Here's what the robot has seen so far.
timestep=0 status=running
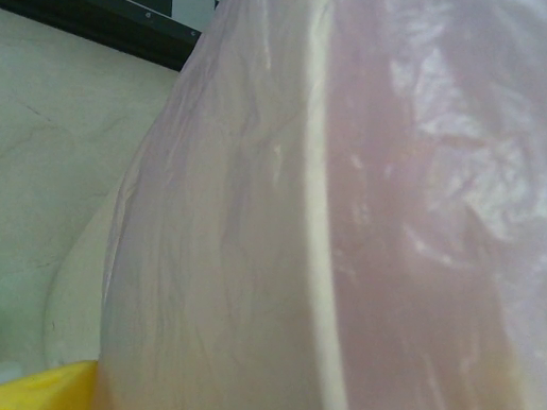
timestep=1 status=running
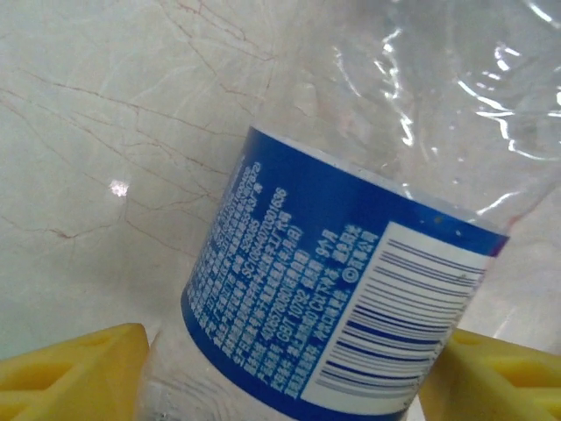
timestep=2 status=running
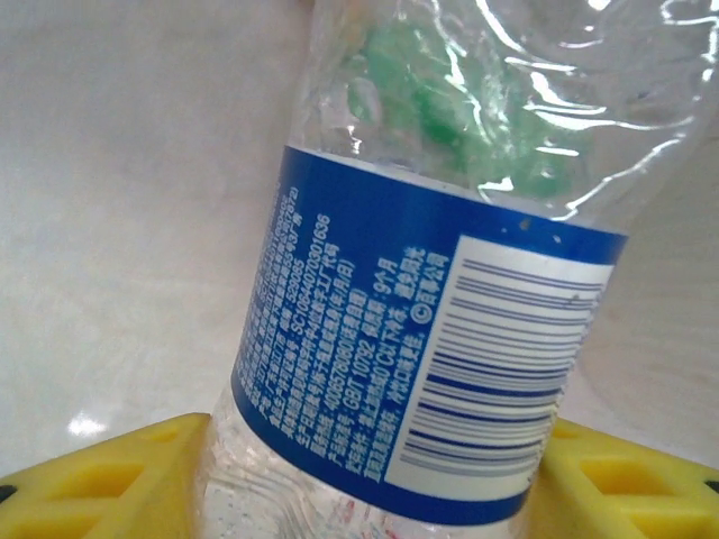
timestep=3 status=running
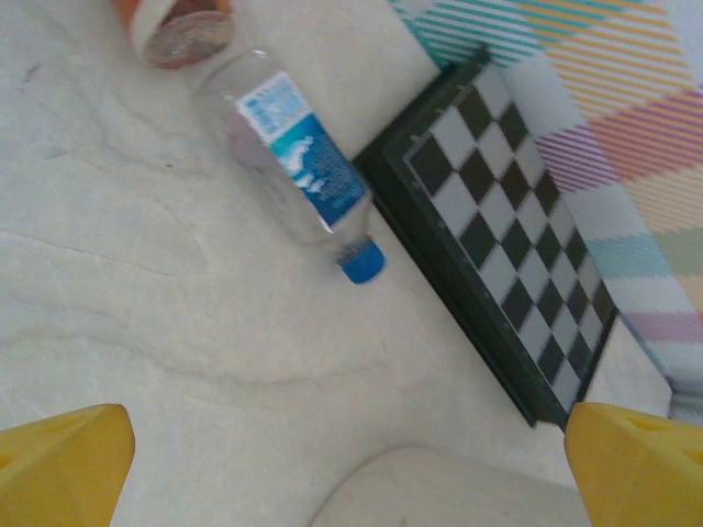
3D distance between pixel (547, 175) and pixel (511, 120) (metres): 0.075
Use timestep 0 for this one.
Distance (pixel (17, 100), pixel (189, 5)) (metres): 0.162
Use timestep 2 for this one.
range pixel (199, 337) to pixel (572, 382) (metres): 0.248
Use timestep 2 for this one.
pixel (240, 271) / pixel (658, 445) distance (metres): 0.316
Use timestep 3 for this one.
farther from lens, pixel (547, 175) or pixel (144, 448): pixel (547, 175)
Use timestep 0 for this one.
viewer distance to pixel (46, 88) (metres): 0.318
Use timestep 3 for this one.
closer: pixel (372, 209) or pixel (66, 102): pixel (66, 102)
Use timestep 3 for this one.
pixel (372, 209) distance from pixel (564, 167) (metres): 0.256
